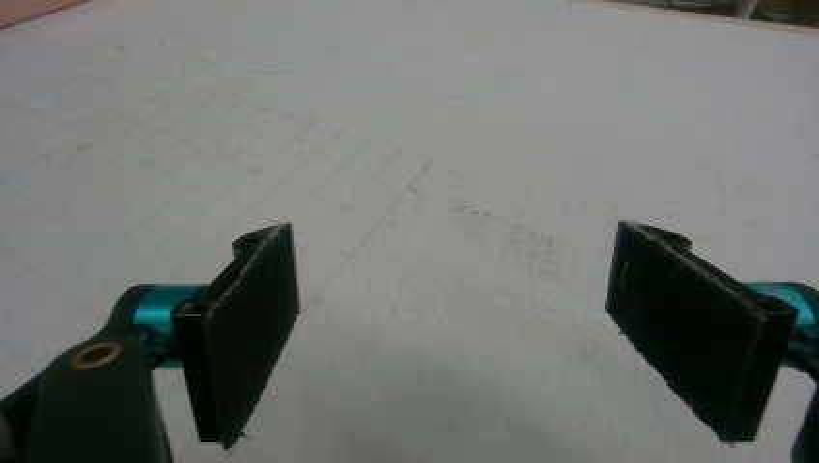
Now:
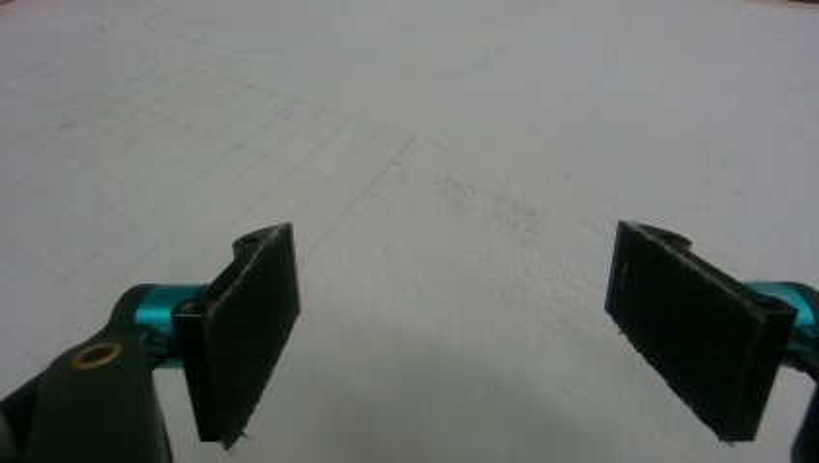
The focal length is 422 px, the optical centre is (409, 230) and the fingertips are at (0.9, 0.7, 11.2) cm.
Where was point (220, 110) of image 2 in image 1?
[236, 133]
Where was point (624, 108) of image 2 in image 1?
[638, 136]
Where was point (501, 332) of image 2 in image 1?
[522, 367]
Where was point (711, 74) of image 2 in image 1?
[723, 101]
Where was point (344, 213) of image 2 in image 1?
[362, 240]
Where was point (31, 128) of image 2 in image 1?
[50, 149]
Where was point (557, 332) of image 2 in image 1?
[578, 368]
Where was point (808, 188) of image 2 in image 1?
out of view
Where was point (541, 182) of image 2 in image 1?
[558, 211]
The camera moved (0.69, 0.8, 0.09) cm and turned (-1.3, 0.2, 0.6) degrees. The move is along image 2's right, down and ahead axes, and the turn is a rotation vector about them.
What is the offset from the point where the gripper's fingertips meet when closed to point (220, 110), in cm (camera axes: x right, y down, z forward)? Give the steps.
In image 1: (236, 133)
Lens distortion: small
Without the rotation = (236, 133) rotated by (1.3, -0.2, -0.6) degrees = (232, 125)
Shift in y = 125 - 110 = 15 px
Pixels from centre = 125 - 230 = -105 px
Depth = (focal length * move down - pixels from centre * move ahead) / shift = (422 * 0.8 - (-105) * 0.09) / 15 = (337.6 - (-9.45)) / 15 = 347.05 / 15 = 23.1 cm
Right of the camera = (x - centre x) * depth / focal length = (220 - 409) * 23.1 / 422 = -10.3 cm
Down from the camera = (y - centre y) * depth / focal length = (110 - 230) * 23.1 / 422 = -6.6 cm
From the fingertips = (right, down, depth) - fingertips = (-10.3, -6.6, 23.1) - (0.9, 0.7, 11.2) = (-11.2, -7.3, 11.9) cm
Between the fingers? no
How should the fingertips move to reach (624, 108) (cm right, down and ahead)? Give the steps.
In image 1: (638, 136)
Lens distortion: small
Without the rotation = (638, 136) rotated by (1.3, -0.2, -0.6) degrees = (636, 124)
Shift in y = 124 - 108 = 16 px
Pixels from centre = 124 - 230 = -106 px
Depth = (focal length * move down - pixels from centre * move ahead) / shift = (422 * 0.8 - (-106) * 0.09) / 16 = (337.6 - (-9.54)) / 16 = 347.14 / 16 = 21.7 cm
Right of the camera: about 11.2 cm
Down from the camera: about -6.4 cm
From the fingertips = (right, down, depth) - fingertips = (11.2, -6.4, 21.7) - (0.9, 0.7, 11.2) = (10.3, -7.1, 10.5) cm
Between the fingers? no
